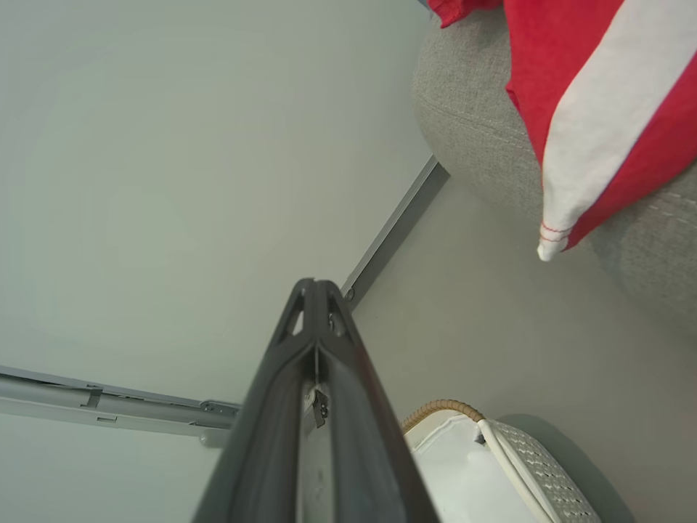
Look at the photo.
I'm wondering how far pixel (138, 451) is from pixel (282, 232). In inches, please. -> 20.5 inches
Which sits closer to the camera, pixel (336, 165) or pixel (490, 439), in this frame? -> pixel (490, 439)
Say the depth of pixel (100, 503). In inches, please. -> 21.5 inches
